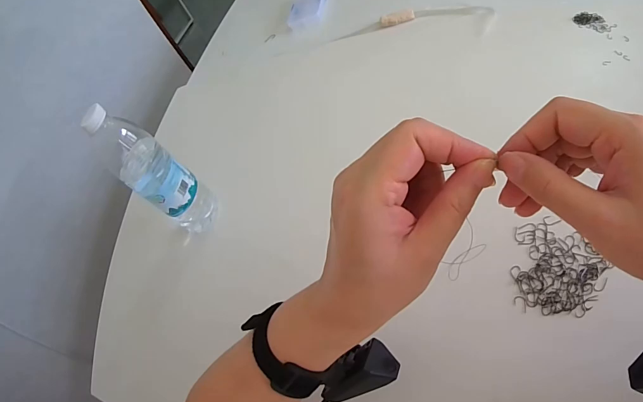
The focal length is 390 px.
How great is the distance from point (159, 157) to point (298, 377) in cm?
28.2

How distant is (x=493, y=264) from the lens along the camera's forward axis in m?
0.316

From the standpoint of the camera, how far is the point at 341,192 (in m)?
0.191

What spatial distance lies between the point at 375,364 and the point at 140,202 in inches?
19.25

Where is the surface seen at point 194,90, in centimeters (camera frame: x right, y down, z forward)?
(-24.5, -19.1, 67.5)

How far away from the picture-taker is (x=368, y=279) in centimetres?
19.1

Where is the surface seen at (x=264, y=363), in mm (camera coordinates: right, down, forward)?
(-45, 109, 248)

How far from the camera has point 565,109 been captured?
0.494ft

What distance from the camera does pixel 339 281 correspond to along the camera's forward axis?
205mm

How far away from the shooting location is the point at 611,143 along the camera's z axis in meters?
0.133

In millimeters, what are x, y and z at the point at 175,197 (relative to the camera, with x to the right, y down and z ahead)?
(-174, -1, 438)

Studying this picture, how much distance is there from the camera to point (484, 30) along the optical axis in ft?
1.494

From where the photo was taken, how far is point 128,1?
1.014 meters

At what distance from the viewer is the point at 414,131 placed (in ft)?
0.586

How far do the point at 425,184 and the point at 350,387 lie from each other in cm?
16.8
